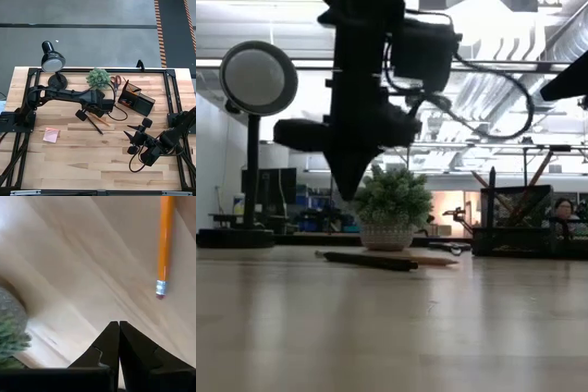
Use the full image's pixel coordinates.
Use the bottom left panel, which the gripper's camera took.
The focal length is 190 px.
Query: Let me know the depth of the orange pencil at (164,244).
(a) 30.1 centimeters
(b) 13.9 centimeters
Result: b
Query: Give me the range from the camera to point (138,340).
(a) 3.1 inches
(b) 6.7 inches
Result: a
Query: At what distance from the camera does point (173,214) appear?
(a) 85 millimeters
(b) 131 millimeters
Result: b
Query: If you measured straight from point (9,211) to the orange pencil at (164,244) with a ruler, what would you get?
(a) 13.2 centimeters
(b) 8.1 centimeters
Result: a
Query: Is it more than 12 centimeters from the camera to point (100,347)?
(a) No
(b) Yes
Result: a
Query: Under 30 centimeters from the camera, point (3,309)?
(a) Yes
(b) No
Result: a
